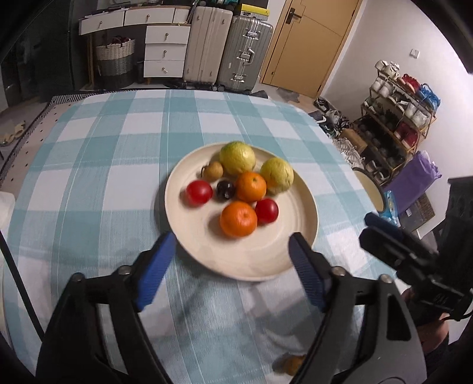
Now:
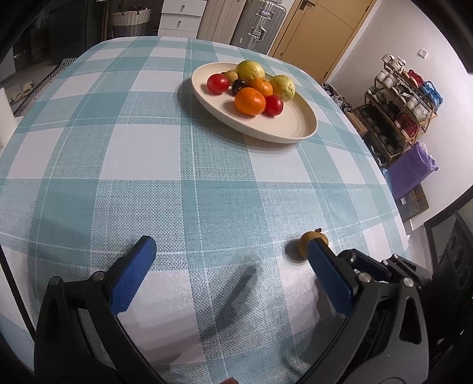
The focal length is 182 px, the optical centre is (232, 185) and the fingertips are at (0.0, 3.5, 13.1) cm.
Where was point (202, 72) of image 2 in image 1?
[181, 170]
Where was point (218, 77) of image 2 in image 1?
[198, 186]
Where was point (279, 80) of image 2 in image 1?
[273, 172]
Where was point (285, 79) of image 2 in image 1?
[280, 169]
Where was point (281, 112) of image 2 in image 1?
[276, 219]
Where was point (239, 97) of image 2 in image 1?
[225, 218]
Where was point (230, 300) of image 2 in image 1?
out of view
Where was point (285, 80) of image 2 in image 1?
[280, 171]
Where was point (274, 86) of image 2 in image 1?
[268, 179]
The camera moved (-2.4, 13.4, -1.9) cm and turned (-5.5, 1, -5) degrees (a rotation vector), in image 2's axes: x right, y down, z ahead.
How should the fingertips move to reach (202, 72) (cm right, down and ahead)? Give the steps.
Same point in image 1: (181, 170)
Lens distortion: too large to triangulate
Depth ≈ 24.2 cm
Right of the camera ≈ -4.6 cm
Down from the camera ≈ -17.6 cm
From the fingertips = (right, down, depth) - fingertips = (-4.6, -17.6, 24.2) - (0.0, 3.5, 13.1) = (-4.6, -21.1, 11.1) cm
Would closing now pinch that exact spot? no
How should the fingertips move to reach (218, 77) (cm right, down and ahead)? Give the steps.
Same point in image 1: (198, 186)
Lens distortion: too large to triangulate
Depth ≈ 22.5 cm
Right of the camera ≈ -1.9 cm
Down from the camera ≈ -15.3 cm
From the fingertips = (right, down, depth) - fingertips = (-1.9, -15.3, 22.5) - (0.0, 3.5, 13.1) = (-1.9, -18.8, 9.4) cm
Would closing now pinch that exact spot? no
